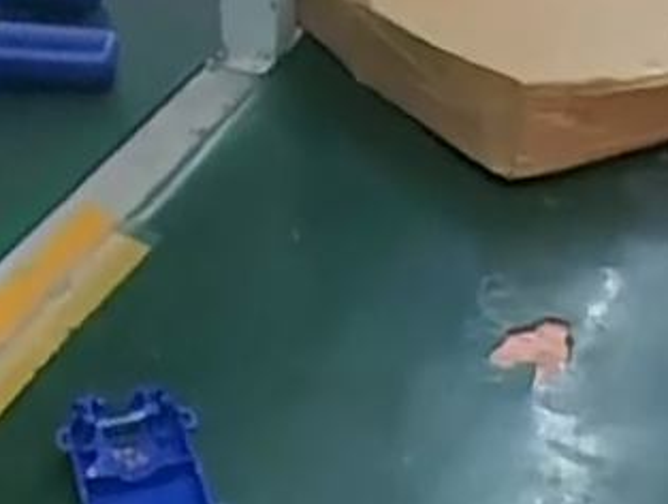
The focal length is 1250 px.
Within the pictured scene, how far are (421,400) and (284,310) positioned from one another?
92 mm

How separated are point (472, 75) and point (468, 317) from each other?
0.587 ft

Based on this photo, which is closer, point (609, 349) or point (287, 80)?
point (609, 349)

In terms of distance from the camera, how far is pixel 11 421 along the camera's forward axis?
51.1 cm

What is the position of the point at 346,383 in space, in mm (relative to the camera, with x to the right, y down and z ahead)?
(6, 57, 544)

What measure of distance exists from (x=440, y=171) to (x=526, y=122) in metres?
0.082

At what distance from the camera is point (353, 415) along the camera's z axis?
522mm

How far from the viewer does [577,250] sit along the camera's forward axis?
0.647m

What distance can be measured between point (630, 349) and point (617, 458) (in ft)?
0.229

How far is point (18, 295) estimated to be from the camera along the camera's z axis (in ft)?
1.881

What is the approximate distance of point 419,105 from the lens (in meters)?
0.742

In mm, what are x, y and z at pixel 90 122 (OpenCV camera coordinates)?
(-164, -87, 834)

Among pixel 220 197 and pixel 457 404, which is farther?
pixel 220 197

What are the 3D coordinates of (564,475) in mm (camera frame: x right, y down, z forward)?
(91, 88, 498)

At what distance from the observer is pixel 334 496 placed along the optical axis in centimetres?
48.6

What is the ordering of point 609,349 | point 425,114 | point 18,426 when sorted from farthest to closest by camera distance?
1. point 425,114
2. point 609,349
3. point 18,426

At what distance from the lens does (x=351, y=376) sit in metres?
0.550

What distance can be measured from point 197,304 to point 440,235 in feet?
0.443

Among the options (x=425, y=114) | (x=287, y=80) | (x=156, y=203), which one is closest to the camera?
(x=156, y=203)

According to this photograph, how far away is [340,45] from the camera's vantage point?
0.852 meters

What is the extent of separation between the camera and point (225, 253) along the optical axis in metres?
0.630

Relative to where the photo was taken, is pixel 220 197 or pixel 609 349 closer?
pixel 609 349

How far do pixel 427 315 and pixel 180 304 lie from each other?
118 millimetres
